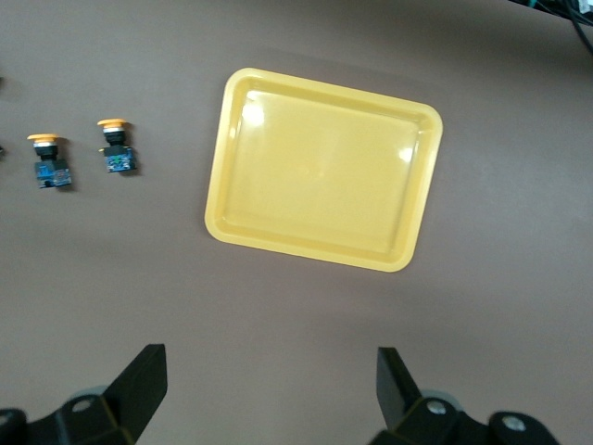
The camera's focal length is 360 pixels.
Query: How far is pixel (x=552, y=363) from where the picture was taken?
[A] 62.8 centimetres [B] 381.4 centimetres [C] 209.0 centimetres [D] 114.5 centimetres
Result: A
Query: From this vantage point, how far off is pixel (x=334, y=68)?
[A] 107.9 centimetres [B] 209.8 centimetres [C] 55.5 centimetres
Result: C
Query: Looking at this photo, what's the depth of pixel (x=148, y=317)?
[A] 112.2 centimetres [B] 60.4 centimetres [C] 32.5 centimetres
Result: B
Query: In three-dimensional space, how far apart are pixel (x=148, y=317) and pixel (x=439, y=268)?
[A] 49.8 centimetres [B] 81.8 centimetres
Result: A
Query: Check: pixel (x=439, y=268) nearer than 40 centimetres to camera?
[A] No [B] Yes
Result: A
